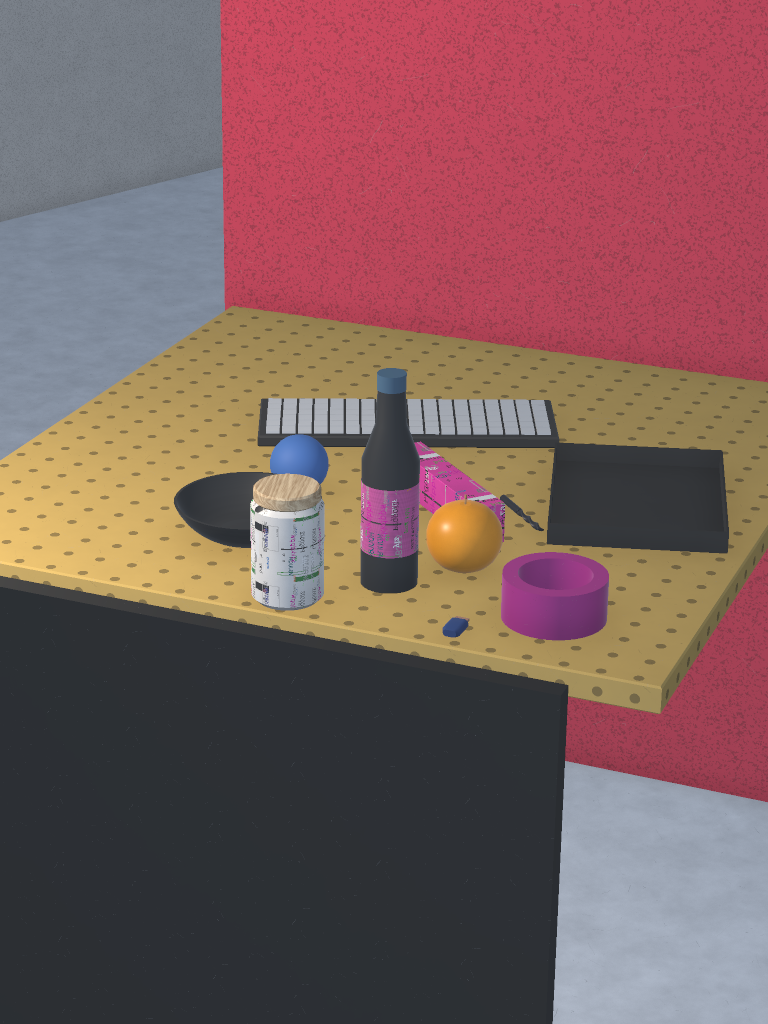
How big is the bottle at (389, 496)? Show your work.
True size ≈ 23.7 cm
Edges: (389, 593), (391, 368)
Size in pixels = √((391 - 389)² + (593 - 368)²) = 225 px
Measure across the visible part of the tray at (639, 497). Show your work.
True size ≈ 19.9 cm
Edges: (550, 493), (726, 502)
Size in pixels = √((726 - 550)² + (502 - 493)²) = 176 px
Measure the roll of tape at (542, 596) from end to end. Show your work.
True size ≈ 10.6 cm
Edges: (501, 596), (607, 596)
Size in pixels = 607 - 501 = 106 px
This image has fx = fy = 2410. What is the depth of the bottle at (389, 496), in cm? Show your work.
Distance from the camera = focal length × true size / size in pixels = 2410 × 23.7 / 225 = 253.9 cm
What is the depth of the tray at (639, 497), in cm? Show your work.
Distance from the camera = focal length × true size / size in pixels = 2410 × 19.9 / 176 = 272.5 cm
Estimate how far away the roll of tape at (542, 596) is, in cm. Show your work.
Distance from the camera = focal length × true size / size in pixels = 2410 × 10.6 / 106 = 241.0 cm
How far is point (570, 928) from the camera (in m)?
3.019
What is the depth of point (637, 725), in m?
3.348
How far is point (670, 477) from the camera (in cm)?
278.3
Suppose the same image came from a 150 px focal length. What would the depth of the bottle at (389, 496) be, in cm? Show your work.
Distance from the camera = focal length × true size / size in pixels = 150 × 23.7 / 225 = 15.8 cm
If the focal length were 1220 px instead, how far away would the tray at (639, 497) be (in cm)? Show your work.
Distance from the camera = focal length × true size / size in pixels = 1220 × 19.9 / 176 = 137.9 cm
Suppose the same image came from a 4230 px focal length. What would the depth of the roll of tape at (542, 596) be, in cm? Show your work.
Distance from the camera = focal length × true size / size in pixels = 4230 × 10.6 / 106 = 423.0 cm
